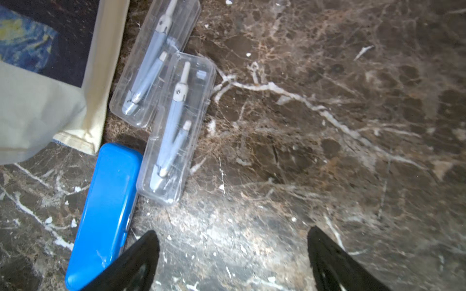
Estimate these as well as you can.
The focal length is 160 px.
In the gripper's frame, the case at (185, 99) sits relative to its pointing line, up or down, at 5.3 centimetres up.
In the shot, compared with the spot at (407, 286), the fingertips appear higher.
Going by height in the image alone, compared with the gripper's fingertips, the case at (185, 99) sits higher.
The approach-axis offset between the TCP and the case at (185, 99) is 10.2 centimetres.
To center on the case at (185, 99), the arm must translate left.
